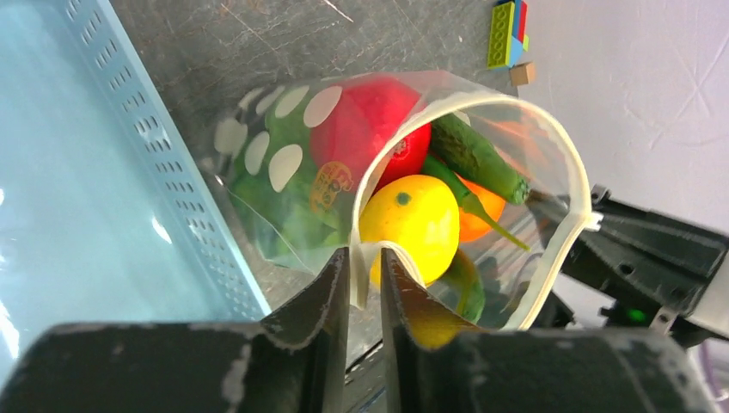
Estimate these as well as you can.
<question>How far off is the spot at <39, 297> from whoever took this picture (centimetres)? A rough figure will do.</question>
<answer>Looks like 25 cm.</answer>
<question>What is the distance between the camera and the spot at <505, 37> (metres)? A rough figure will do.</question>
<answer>Close to 0.57 m.</answer>
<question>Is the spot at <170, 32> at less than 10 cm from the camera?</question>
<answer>No.</answer>
